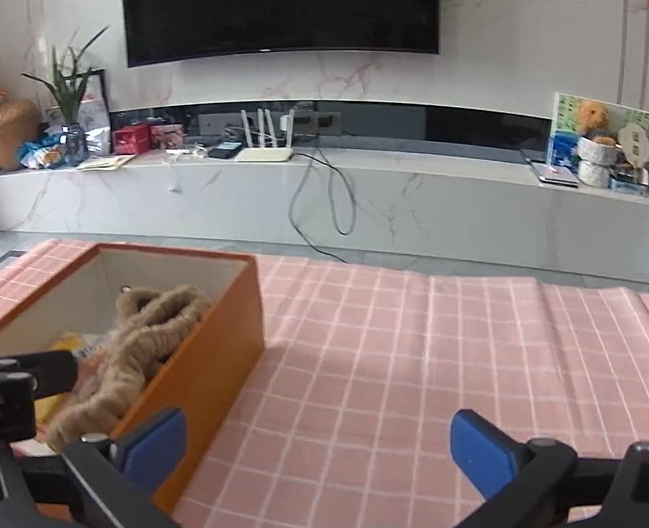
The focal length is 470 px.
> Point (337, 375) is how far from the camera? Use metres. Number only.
0.489
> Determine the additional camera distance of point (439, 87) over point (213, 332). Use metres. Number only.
1.221
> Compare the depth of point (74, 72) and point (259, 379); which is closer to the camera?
point (259, 379)
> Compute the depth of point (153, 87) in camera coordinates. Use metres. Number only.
1.858
